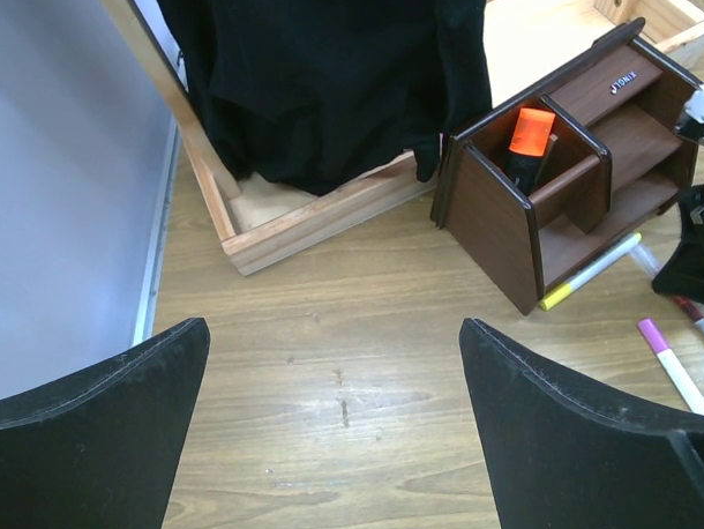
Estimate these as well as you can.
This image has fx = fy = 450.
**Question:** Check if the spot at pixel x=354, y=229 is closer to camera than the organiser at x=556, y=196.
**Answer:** No

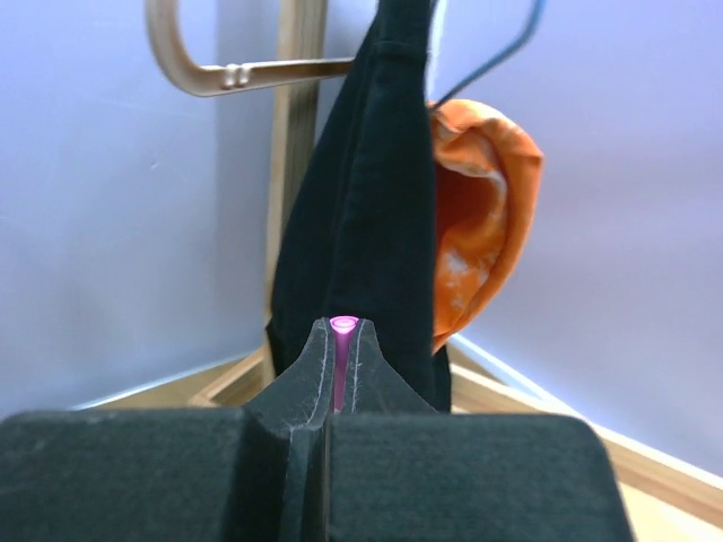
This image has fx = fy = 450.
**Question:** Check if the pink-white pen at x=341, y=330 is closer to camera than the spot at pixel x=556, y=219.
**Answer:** Yes

